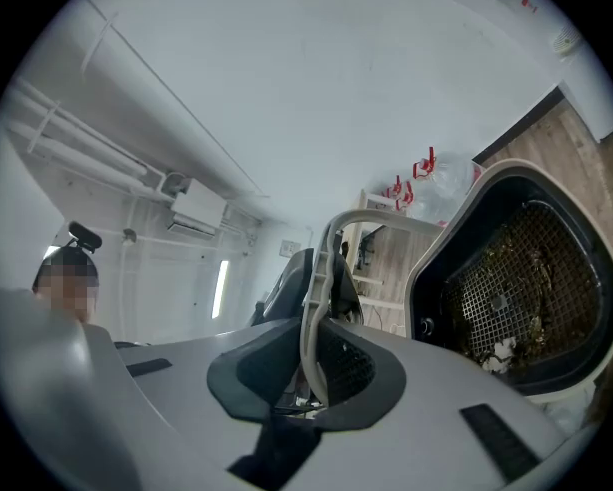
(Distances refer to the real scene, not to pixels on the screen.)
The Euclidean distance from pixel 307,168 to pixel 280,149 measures 31 cm.
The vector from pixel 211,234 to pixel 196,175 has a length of 96 cm.
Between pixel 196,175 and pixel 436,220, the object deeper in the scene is pixel 196,175.
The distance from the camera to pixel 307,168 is 134 cm.
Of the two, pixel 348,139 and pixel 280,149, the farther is pixel 280,149.
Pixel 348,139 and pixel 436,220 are 79 cm apart.
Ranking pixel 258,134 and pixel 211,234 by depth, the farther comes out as pixel 211,234.
